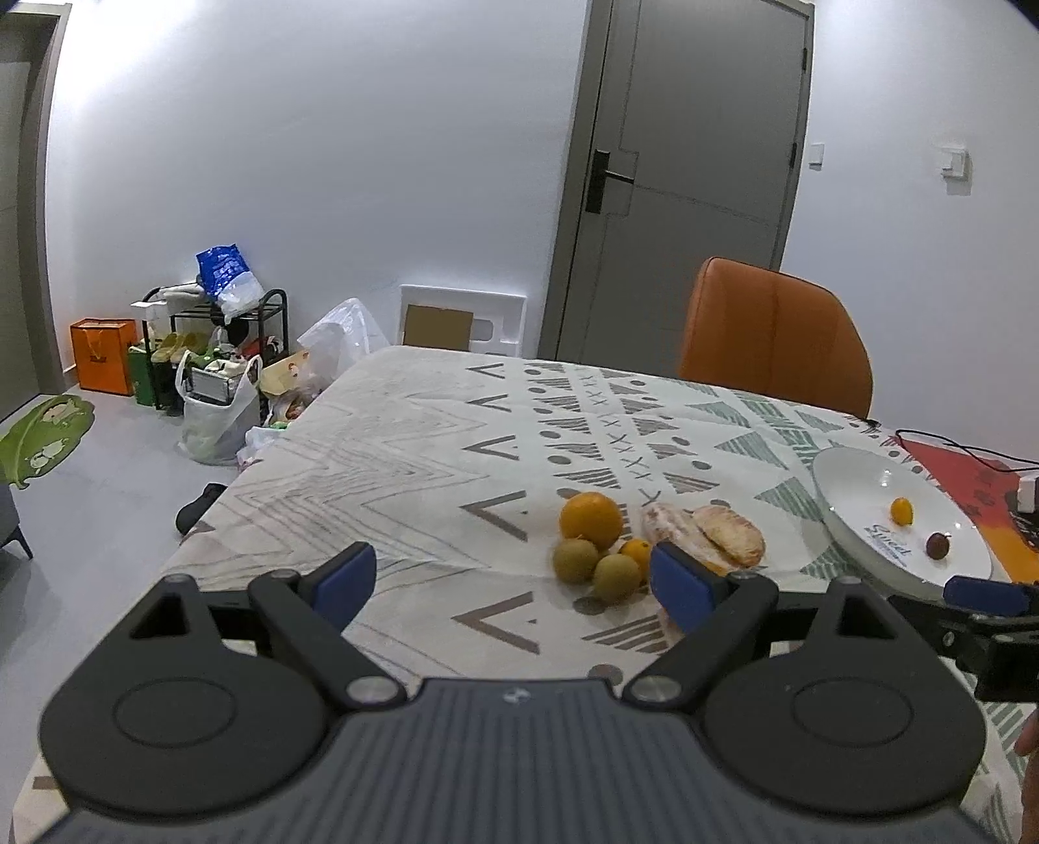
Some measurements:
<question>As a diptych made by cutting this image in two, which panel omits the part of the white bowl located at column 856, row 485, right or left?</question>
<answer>left</answer>
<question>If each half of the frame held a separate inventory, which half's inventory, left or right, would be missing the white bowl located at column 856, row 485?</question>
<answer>left</answer>
